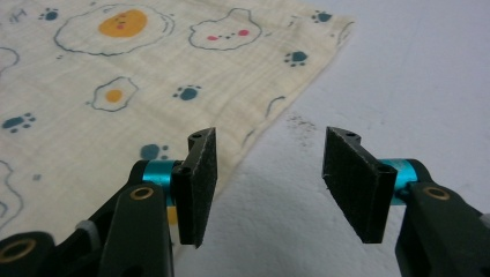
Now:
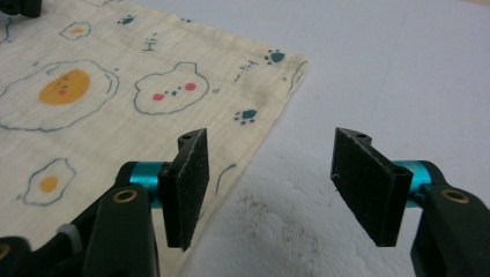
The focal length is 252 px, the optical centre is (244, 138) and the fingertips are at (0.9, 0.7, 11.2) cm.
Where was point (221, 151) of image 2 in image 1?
[273, 85]
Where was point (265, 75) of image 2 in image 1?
[313, 30]
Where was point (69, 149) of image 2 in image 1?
[131, 71]
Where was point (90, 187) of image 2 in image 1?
[151, 100]
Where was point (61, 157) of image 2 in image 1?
[124, 76]
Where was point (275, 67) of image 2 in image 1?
[322, 26]
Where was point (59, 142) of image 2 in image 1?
[120, 65]
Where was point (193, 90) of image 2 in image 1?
[246, 35]
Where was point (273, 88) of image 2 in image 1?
[322, 39]
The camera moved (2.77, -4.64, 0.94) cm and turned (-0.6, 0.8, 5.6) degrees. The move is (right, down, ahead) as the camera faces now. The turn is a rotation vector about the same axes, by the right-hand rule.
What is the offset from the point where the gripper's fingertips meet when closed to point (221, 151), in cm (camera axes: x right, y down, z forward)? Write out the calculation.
Same point in image 1: (273, 85)
Lens distortion: small
With the camera's turn undone = (273, 85) rotated by (0.6, -0.8, -5.6) degrees = (264, 80)
Parallax in y = 80 - 151 = -71 px
Pixels from centre = 80 - 138 = -58 px
Depth = (focal length · move down - pixels from centre · move ahead) / parallax = (252 · (-4.64) - (-58) · 0.94) / (-71) = (-1169.28 - (-54.52)) / (-71) = -1114.76 / (-71) = 15.7 cm
Right of the camera = (x - centre x) · depth / focal length = (221 - 244) · 15.7 / 252 = -1.4 cm
Down from the camera = (y - centre y) · depth / focal length = (151 - 138) · 15.7 / 252 = 0.8 cm
Offset = (right, down, depth) - fingertips = (-1.4, 0.8, 15.7) - (0.9, 0.7, 11.2) = (-2.3, 0.1, 4.5) cm
Would closing now pinch that exact spot? no
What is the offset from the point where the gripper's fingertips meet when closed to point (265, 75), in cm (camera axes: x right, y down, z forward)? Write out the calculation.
Same point in image 1: (313, 30)
Lens distortion: small
With the camera's turn undone = (313, 30) rotated by (0.6, -0.8, -5.6) degrees = (299, 21)
Parallax in y = 21 - 75 = -54 px
Pixels from centre = 21 - 138 = -117 px
Depth = (focal length · move down - pixels from centre · move ahead) / parallax = (252 · (-4.64) - (-117) · 0.94) / (-54) = (-1169.28 - (-109.98)) / (-54) = -1059.3 / (-54) = 19.6 cm
Right of the camera = (x - centre x) · depth / focal length = (265 - 244) · 19.6 / 252 = 1.6 cm
Down from the camera = (y - centre y) · depth / focal length = (75 - 138) · 19.6 / 252 = -4.9 cm
Offset = (right, down, depth) - fingertips = (1.6, -4.9, 19.6) - (0.9, 0.7, 11.2) = (0.7, -5.6, 8.4) cm
Would closing now pinch that exact spot? no
